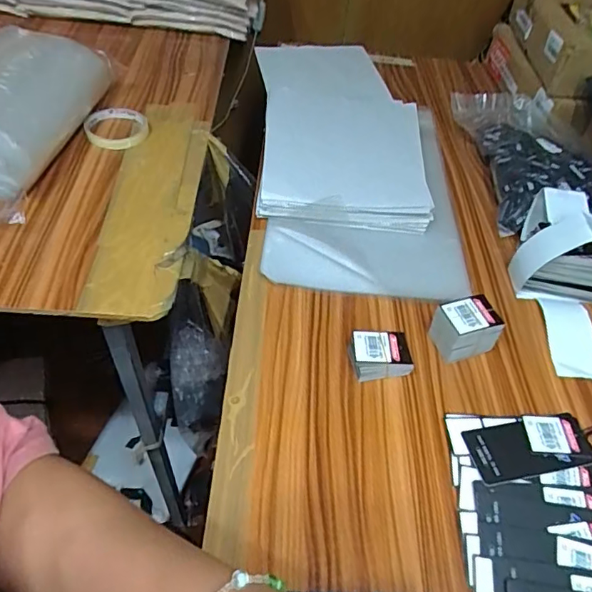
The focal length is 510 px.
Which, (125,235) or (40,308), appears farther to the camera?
(125,235)

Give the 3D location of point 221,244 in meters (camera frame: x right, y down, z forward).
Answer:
(-0.131, -0.091, 0.905)

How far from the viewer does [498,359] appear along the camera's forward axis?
1.699 ft

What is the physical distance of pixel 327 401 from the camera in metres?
0.473

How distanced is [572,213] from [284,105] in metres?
0.416

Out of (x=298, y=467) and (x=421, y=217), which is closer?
(x=298, y=467)

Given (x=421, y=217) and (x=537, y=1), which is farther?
(x=537, y=1)

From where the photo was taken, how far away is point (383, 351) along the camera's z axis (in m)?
0.481

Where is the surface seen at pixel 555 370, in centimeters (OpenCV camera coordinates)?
(25.7, 7.4, 51.0)

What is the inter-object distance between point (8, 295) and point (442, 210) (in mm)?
501

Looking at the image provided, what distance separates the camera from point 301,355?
1.641ft

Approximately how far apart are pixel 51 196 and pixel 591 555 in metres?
0.652

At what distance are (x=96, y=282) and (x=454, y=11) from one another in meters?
1.105

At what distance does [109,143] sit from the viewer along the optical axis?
2.268ft

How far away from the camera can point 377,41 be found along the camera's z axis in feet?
4.230

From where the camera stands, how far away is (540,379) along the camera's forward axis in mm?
505

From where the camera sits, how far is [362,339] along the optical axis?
0.488 meters

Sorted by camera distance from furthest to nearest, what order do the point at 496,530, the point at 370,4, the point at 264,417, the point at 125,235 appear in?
the point at 370,4 > the point at 125,235 > the point at 264,417 > the point at 496,530

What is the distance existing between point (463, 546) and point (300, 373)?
0.195 meters

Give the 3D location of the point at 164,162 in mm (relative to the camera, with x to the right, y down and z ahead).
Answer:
(-178, -180, 696)

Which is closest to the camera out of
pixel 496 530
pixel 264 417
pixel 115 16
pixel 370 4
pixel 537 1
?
pixel 496 530

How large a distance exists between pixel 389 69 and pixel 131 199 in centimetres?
55.4

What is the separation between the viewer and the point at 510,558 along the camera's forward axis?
1.259 feet
